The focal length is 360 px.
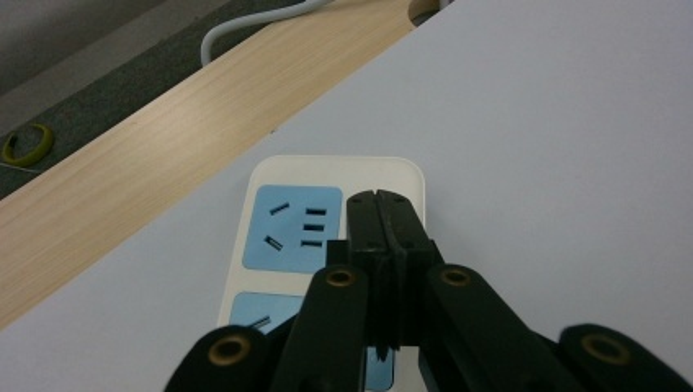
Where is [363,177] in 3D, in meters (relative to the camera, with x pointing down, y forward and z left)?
(-0.008, 0.141, -0.007)

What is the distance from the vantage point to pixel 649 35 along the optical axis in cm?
20.6

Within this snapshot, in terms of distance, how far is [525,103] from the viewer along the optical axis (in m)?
0.193

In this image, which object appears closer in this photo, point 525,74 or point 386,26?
point 525,74

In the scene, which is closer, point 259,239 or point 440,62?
point 259,239

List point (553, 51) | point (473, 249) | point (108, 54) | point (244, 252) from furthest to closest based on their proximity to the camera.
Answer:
point (108, 54), point (553, 51), point (473, 249), point (244, 252)

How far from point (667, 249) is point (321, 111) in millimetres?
174

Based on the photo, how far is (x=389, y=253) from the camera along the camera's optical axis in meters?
0.079

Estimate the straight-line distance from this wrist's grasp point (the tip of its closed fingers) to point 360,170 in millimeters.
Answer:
34

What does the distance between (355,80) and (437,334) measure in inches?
6.65

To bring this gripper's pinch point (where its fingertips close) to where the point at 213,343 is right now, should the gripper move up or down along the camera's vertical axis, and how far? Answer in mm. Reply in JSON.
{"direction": "down", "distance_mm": 17}

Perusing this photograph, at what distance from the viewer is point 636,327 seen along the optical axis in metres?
0.139

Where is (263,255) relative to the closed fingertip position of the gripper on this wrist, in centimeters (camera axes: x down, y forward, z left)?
(1.4, 1.7, 4.0)

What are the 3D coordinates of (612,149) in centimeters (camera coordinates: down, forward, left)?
(-2.3, 17.5, -13.2)

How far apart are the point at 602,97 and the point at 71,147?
139.1cm

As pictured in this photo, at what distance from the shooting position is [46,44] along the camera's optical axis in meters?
1.370

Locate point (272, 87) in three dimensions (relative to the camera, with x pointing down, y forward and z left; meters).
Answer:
(-0.074, 0.240, 0.050)

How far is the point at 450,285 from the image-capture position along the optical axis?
2.75 inches

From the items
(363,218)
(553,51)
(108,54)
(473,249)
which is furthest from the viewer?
(108,54)

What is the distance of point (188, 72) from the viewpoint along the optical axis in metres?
1.222

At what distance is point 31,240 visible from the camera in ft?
0.679

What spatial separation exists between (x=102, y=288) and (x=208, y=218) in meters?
0.058

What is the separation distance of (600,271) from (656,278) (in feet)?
0.069

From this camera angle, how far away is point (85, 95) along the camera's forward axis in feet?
4.037

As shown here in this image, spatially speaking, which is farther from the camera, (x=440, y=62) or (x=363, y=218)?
(x=440, y=62)

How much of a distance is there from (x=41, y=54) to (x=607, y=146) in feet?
5.989

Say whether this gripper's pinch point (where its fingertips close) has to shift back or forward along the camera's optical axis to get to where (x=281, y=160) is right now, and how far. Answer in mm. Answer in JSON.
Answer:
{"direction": "forward", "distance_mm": 35}
